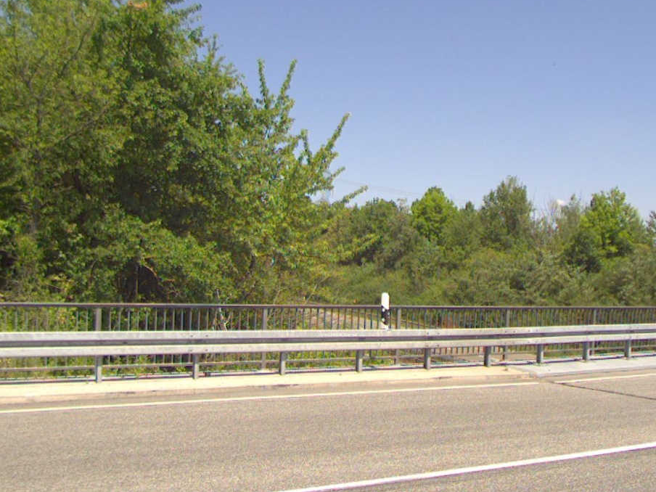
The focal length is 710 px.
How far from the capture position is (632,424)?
7.86 metres

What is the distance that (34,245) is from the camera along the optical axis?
1450 centimetres

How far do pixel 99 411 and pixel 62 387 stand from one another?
1219 mm

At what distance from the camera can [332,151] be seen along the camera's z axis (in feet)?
63.0

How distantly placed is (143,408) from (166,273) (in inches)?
303

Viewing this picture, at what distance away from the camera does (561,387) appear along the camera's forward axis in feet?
34.5

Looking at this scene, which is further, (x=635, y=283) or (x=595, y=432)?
(x=635, y=283)

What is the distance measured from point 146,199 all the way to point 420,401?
9.75 metres

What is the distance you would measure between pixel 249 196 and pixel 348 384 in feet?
36.3

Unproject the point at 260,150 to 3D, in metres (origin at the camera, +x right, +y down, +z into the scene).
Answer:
(-1.88, -2.53, 20.04)

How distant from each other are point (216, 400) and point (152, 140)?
848 centimetres

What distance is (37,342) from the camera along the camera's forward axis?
9.03 metres

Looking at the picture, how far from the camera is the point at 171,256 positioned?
46.8 ft

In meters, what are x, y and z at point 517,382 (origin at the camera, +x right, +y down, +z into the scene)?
(2.93, 2.04, 10.95)

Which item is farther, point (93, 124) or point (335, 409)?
point (93, 124)

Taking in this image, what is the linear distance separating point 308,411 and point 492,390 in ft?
11.2

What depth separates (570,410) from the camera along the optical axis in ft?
28.3

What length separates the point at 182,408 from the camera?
26.8 feet

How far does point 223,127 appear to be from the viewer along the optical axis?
16569mm

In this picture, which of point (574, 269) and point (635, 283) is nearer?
point (635, 283)

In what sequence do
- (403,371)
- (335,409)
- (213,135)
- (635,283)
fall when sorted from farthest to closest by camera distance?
(635,283), (213,135), (403,371), (335,409)

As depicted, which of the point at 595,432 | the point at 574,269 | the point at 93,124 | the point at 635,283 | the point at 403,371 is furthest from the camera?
the point at 574,269

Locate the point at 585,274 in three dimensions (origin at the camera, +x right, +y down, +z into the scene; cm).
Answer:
(2691, 295, 7465)
